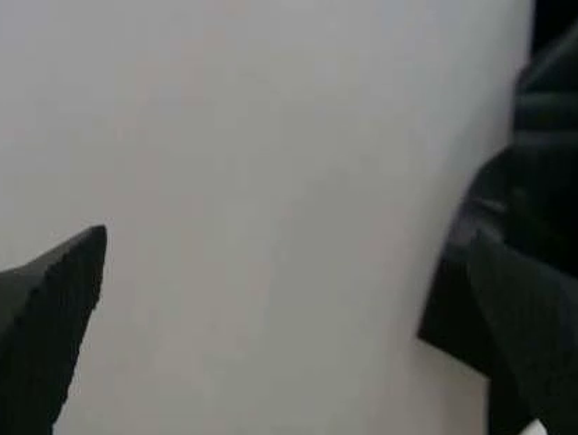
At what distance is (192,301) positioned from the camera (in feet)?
1.431

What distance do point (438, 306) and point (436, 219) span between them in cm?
6.3

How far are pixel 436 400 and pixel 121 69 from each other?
15.19 inches

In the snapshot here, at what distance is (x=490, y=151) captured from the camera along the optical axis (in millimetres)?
402

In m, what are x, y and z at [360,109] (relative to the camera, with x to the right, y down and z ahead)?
(0.059, -0.068, 0.391)

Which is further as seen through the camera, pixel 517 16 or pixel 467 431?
pixel 467 431

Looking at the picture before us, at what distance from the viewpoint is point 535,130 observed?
37.9 cm

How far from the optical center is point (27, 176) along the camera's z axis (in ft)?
1.319

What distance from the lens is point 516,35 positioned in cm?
37.8

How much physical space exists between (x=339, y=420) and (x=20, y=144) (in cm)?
37.4

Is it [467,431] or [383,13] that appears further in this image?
[467,431]

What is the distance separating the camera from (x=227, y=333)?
446 millimetres

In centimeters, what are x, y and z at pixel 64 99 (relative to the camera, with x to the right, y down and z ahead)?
(-19.8, -7.8, 38.4)

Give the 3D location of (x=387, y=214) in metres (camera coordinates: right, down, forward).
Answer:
(0.088, -0.002, 0.416)

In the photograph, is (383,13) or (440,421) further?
(440,421)

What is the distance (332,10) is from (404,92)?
7.9 centimetres

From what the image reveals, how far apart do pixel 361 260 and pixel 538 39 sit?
0.193 metres

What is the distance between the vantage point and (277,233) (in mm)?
419

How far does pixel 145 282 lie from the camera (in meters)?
0.430

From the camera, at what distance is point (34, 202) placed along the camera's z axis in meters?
0.409

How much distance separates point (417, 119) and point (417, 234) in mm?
79
